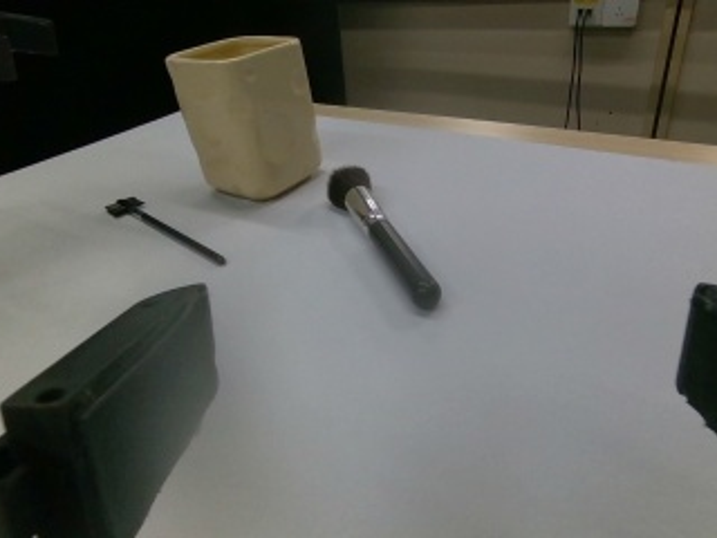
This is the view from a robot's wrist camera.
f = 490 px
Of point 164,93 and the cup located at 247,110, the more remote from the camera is point 164,93.
